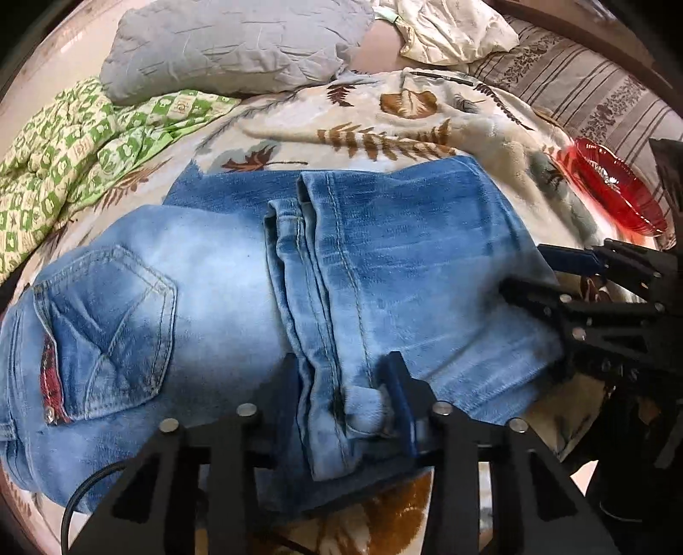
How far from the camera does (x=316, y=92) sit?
347 mm

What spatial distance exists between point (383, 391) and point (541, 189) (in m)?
0.240

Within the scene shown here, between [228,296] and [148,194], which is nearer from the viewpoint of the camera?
[228,296]

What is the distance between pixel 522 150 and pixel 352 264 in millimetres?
213

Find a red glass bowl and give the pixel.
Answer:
(615, 192)

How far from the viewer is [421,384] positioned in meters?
0.090

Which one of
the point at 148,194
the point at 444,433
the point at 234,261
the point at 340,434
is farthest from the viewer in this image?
the point at 148,194

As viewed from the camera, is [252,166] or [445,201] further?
[252,166]

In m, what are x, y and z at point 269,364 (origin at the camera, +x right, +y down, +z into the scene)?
(-0.033, 0.033, 0.118)

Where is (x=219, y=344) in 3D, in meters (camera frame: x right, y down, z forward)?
(-0.061, 0.026, 0.122)

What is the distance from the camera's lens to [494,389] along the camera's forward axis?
0.354ft

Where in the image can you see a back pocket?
(107, 320)

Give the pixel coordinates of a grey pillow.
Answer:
(231,47)

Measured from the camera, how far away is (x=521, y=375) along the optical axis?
110 mm

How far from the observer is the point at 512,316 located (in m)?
0.128

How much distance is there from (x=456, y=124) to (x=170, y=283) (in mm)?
297

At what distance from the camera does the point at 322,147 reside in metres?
0.253

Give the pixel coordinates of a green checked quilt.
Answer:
(64, 141)

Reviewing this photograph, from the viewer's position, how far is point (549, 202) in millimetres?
180

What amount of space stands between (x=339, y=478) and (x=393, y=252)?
0.394 ft

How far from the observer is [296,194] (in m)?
0.165
